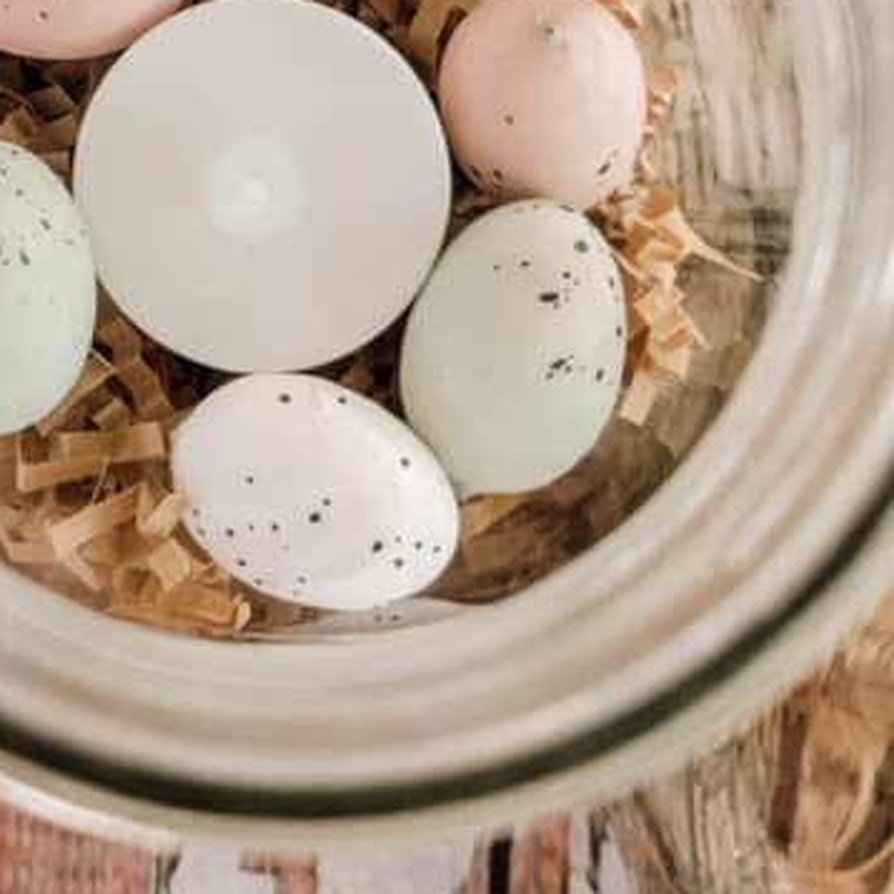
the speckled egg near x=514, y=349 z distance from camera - 0.32 meters
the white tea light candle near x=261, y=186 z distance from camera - 0.33 meters
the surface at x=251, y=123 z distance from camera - 0.33 meters
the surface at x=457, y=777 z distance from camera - 0.29 meters
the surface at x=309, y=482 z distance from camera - 0.31 meters
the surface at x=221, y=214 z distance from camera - 0.33 meters
